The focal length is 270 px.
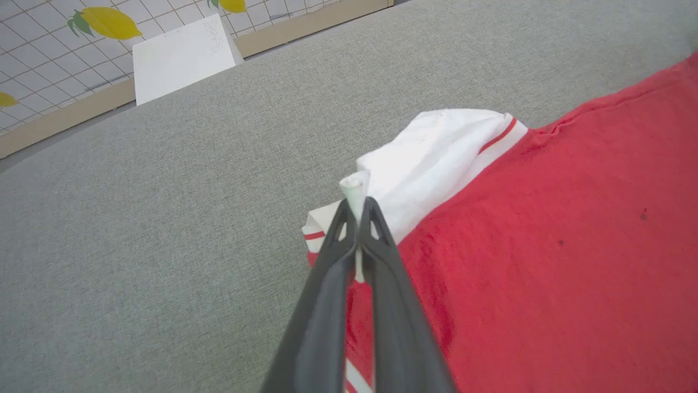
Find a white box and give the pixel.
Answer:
[179,52]

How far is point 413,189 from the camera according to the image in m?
0.134

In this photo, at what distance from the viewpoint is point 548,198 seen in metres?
0.175

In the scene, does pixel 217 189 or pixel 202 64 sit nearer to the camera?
pixel 217 189

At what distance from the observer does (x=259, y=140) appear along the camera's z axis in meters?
0.215

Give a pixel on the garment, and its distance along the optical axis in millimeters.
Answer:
(545, 245), 164 millimeters

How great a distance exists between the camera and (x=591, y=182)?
0.177 m

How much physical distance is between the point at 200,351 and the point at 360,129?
0.185 metres

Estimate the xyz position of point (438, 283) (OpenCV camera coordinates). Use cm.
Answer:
(5.5, 5.8, 15.9)

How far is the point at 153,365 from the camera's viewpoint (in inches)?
6.25

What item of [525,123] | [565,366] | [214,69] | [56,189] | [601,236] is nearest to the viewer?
[565,366]

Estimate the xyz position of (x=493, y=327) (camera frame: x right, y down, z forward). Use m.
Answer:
(0.084, 0.081, 0.150)

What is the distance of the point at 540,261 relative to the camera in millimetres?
161

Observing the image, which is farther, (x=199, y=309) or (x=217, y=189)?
(x=217, y=189)

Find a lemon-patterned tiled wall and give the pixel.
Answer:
[48,48]

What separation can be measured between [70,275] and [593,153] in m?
0.394

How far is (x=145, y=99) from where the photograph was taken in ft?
1.804

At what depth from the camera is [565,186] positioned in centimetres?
17.7

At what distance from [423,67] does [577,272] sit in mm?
189

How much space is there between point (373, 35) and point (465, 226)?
8.01 inches
